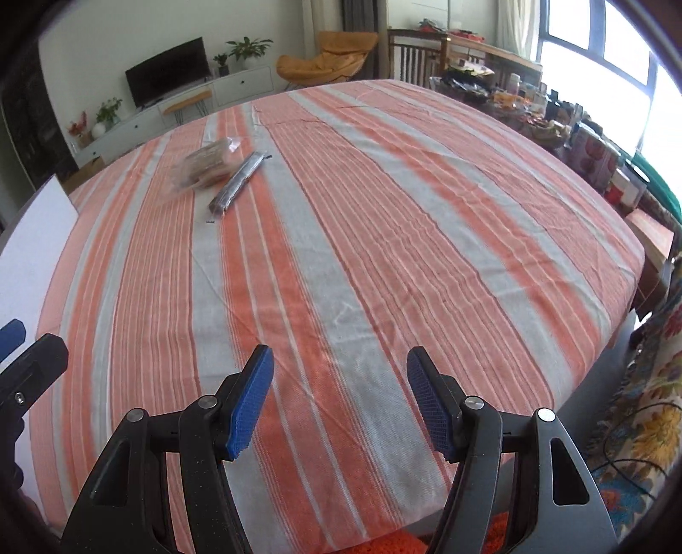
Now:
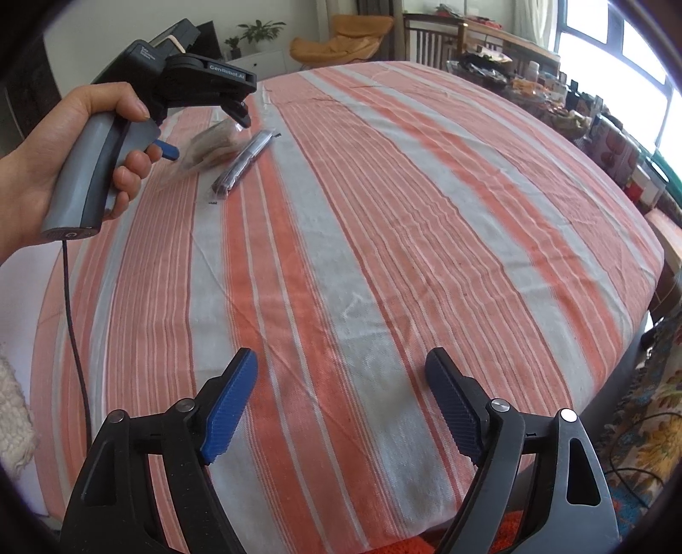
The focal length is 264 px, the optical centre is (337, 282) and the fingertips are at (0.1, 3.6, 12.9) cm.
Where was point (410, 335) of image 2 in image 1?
[395, 338]
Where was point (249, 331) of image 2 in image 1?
[249, 338]
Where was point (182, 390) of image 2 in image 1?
[188, 395]
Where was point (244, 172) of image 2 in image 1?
[239, 193]
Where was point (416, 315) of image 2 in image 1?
[399, 320]
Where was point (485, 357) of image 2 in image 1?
[465, 355]
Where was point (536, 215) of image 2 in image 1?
[511, 225]
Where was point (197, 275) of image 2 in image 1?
[197, 289]
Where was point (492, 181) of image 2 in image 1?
[469, 196]
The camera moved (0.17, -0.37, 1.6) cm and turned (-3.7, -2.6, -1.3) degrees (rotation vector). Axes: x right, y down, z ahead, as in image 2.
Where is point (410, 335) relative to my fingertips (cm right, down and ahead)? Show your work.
Match in image 1: (395, 338)
Lens distortion: small
With the camera's turn undone = (395, 338) rotated by (3.7, 2.6, 1.3) degrees = (406, 322)
Parallax in y = 322 - 335 = -13 px
Pixels from centre = 322 - 282 = 40 px
Depth = (focal length * move down - pixels from centre * move ahead) / parallax = (264 * (-0.37) - 40 * 1.6) / (-13) = (-97.68 - 64) / (-13) = -161.68 / (-13) = 12.4 cm
Right of the camera ≈ 3.6 cm
Down from the camera ≈ 2.6 cm
Offset = (right, down, depth) - fingertips = (3.6, 2.6, 12.4) - (0.1, 3.6, 12.9) = (3.5, -1.0, -0.5) cm
Between the fingers? maybe
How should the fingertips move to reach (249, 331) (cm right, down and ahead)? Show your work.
Match in image 1: (249, 338)
Lens distortion: small
With the camera's turn undone = (249, 338) rotated by (3.7, 2.6, 1.3) degrees = (262, 318)
Parallax in x = 262 - 249 = 13 px
Pixels from centre = 262 - 337 = -75 px
Depth = (focal length * move right - pixels from centre * move ahead) / parallax = (264 * 0.17 - (-75) * 1.6) / 13 = (44.88 - (-120)) / 13 = 164.88 / 13 = 12.7 cm
Right of the camera ≈ -4.5 cm
Down from the camera ≈ 2.5 cm
Offset = (right, down, depth) - fingertips = (-4.5, 2.5, 12.7) - (0.1, 3.6, 12.9) = (-4.6, -1.1, -0.2) cm
Between the fingers? maybe
